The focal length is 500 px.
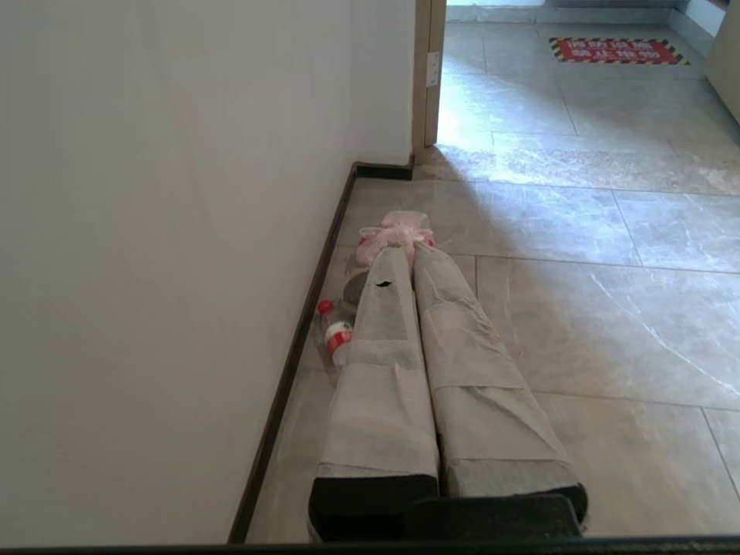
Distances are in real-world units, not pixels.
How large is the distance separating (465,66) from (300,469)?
210.5 centimetres

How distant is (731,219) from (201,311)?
144.5 centimetres

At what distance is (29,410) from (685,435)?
0.97 meters

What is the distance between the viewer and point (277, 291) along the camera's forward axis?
0.87 metres

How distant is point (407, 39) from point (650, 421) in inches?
41.85

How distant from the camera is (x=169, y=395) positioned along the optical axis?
524 millimetres

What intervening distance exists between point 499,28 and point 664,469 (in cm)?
267.7

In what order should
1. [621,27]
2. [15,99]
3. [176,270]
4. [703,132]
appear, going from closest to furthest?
[15,99]
[176,270]
[703,132]
[621,27]

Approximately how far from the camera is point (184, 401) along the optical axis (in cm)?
55.7

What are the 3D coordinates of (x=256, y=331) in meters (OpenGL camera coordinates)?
(-0.178, -0.084, -0.783)

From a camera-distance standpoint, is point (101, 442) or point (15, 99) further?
point (101, 442)

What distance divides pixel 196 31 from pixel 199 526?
0.57 meters

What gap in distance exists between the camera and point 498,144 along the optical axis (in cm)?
174.4

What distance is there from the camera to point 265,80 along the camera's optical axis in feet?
2.42

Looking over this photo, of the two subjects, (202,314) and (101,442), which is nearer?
(101,442)

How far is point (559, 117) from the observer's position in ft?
6.30

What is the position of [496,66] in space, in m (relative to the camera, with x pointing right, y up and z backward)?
(0.591, 0.991, -2.376)

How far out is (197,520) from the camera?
2.007 feet

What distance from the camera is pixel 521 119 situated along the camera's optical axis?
190.3cm

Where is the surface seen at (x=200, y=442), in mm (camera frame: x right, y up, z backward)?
(-206, -202, -606)

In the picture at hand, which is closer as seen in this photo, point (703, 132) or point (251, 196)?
point (251, 196)

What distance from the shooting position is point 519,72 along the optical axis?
2.32 metres

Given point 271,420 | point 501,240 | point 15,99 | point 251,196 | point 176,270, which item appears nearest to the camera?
point 15,99
